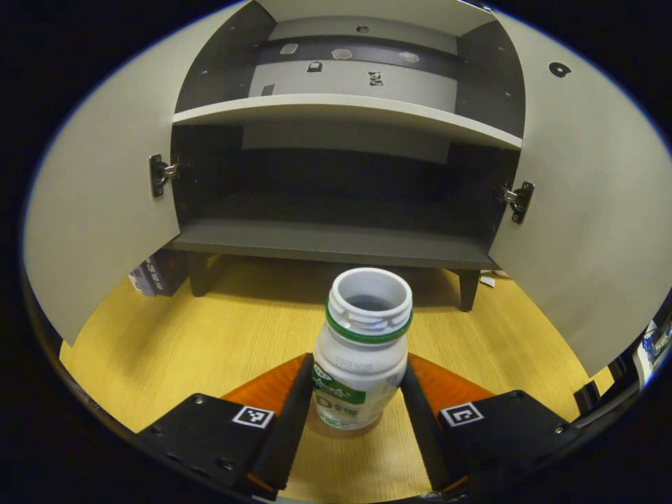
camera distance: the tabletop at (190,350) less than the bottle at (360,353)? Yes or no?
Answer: no
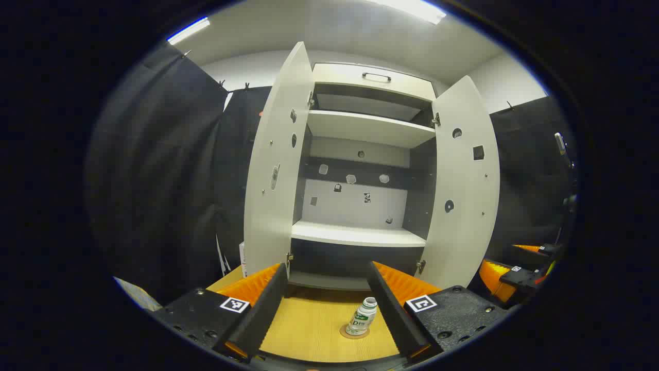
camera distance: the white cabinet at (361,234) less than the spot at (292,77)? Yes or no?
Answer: no
